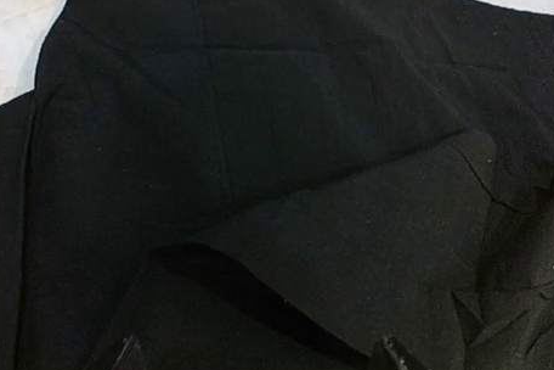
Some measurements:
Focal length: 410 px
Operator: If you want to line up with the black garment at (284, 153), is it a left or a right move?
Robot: right
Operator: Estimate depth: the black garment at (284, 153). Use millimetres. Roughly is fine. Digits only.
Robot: 217
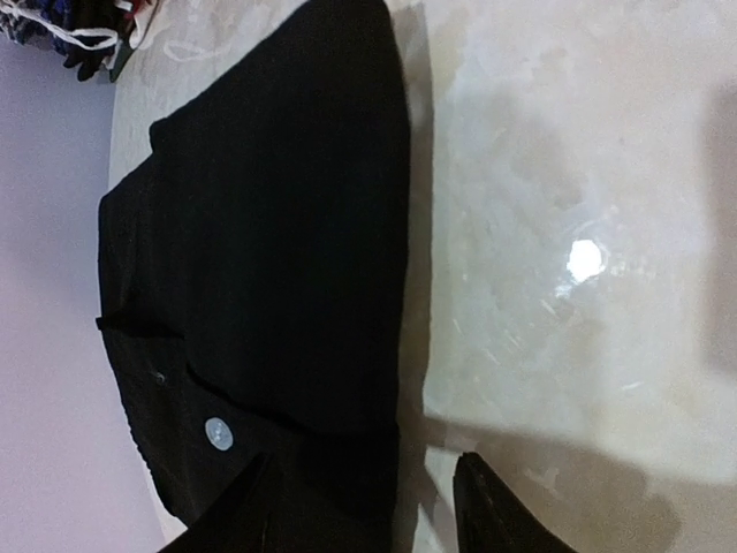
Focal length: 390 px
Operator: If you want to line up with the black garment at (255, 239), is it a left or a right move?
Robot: left
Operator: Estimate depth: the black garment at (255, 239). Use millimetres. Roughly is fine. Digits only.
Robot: 105
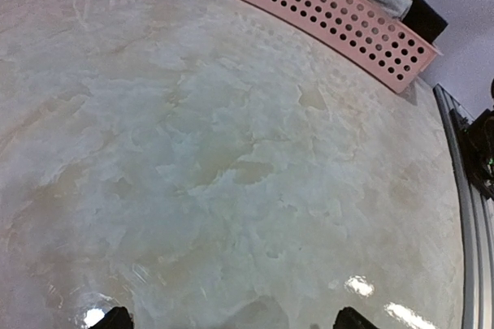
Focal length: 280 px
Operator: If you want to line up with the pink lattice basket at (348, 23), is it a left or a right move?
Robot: right
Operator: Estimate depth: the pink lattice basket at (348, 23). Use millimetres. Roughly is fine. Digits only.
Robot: 277
